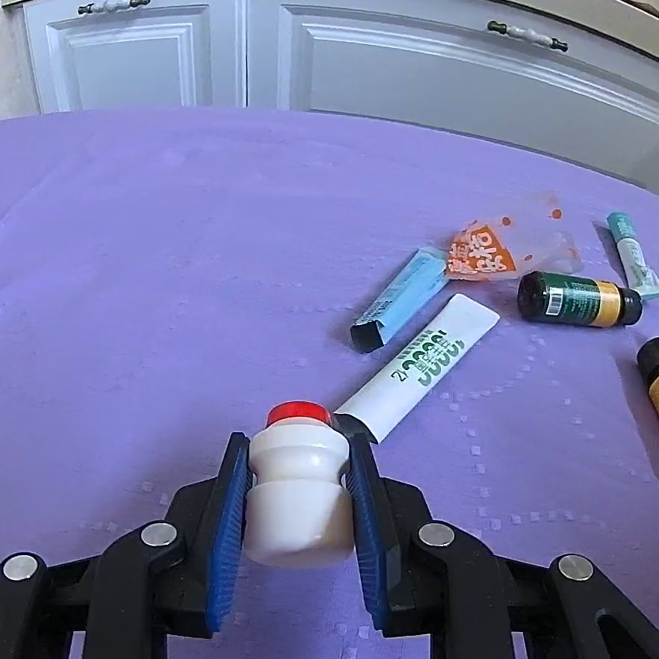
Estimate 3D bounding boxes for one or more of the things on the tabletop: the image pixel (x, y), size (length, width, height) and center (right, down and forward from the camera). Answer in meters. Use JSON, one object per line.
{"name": "light blue tube", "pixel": [423, 276], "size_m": [0.081, 0.020, 0.017], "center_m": [0.037, -0.018, 0.200]}

